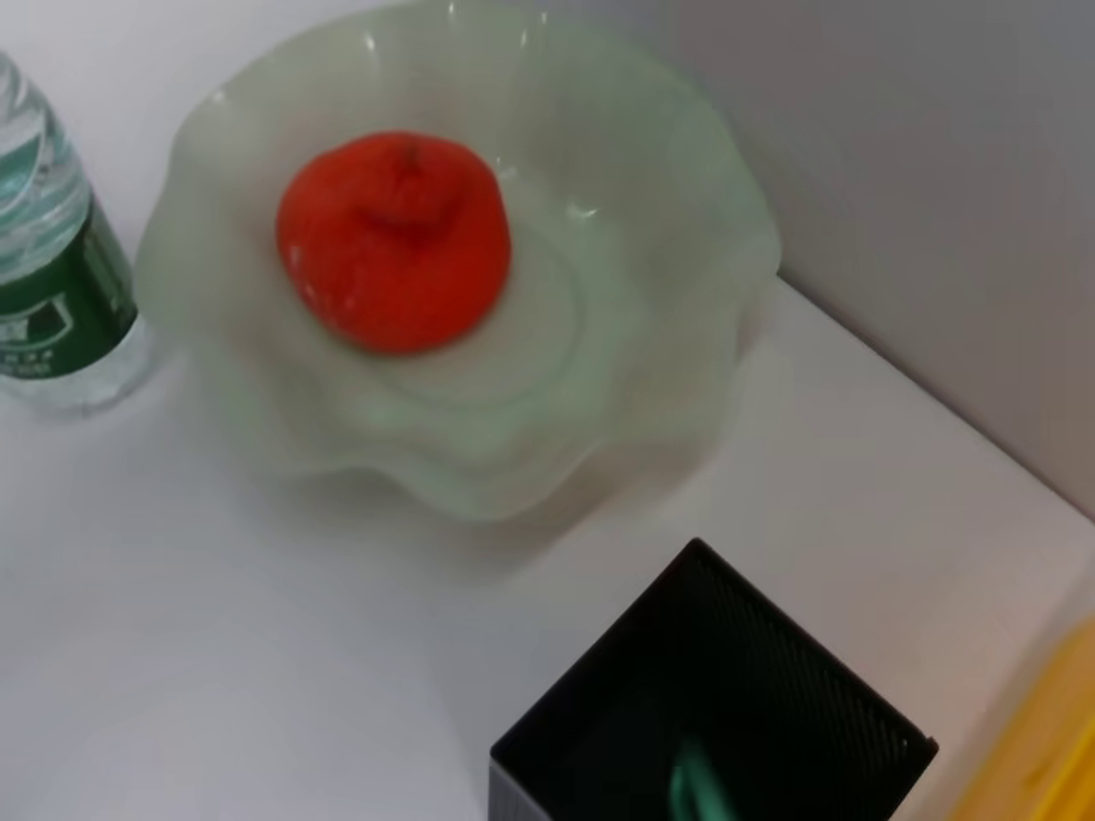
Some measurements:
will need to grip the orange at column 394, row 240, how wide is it 8.2 centimeters
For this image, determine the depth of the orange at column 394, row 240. 35.9 centimeters
